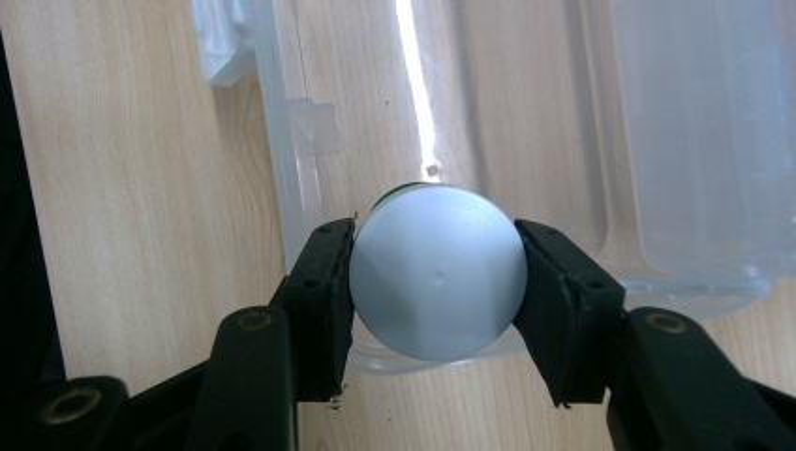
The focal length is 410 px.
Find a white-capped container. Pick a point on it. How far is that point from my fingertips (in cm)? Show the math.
Where the fingertips would meet: pixel (429, 249), depth ≈ 11.2 cm
White-capped container: pixel (436, 290), depth ≈ 8.9 cm
Ahead = object depth − fingertip depth = 8.9 − 11.2 = -2.3 cm
Right of the fingertips ≈ 0.0 cm
Down from the fingertips ≈ 0.8 cm
Straight-line distance = √(ahead² + right² + down²) = √((-2.3)² + 0.0² + 0.8²) = 2.4 cm
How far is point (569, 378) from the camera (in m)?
0.07
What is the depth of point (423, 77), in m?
0.24
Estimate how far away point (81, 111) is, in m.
0.23
